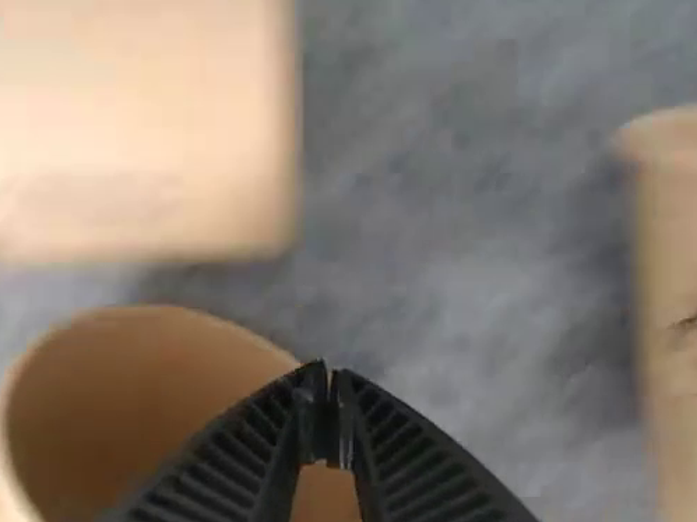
> What is the Euclidean distance between pixel (690, 476) and pixel (243, 260)? Use centimetres.
around 11.0 centimetres
> Report the depth value at pixel (606, 218). Use centimetres.
around 15.1 centimetres
> whats closer to the camera pixel (690, 476) or pixel (585, 228)
pixel (690, 476)
> I'm checking: pixel (486, 180) further than 10 centimetres from the camera?
yes
